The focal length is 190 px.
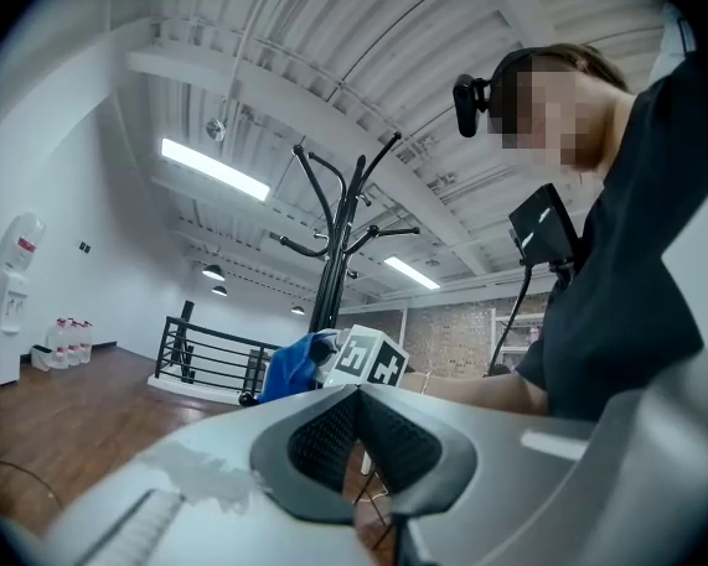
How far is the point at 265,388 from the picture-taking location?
27.1 cm

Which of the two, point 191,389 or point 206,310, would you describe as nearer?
point 191,389

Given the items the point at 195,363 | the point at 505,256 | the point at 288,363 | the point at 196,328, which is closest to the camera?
the point at 288,363

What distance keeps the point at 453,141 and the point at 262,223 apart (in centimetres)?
266.0

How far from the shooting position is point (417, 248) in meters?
3.10

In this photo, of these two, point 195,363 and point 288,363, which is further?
point 195,363

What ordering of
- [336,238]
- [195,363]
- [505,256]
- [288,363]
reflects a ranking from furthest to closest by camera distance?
[195,363], [505,256], [336,238], [288,363]

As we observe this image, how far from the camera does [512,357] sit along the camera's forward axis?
223.8 centimetres

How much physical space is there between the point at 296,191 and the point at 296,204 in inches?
11.34

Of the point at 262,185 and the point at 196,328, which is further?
the point at 196,328

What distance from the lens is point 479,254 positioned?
2.59 meters

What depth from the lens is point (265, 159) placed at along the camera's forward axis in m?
1.86

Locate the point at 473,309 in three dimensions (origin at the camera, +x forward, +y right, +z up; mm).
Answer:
(3151, 2210, -471)

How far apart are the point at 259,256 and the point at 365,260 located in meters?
2.54

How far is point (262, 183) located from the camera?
1.54m

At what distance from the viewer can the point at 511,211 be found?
1.87 metres

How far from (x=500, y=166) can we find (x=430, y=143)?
0.75 meters

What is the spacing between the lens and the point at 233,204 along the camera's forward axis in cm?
241.9

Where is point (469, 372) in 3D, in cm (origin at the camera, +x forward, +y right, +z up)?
(277.6, 200.1, -153.1)

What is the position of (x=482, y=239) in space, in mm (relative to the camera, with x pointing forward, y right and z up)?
(2155, 1673, 574)

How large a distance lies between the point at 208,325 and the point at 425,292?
626.4 cm

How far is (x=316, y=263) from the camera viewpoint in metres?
3.63

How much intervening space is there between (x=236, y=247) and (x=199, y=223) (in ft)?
3.31
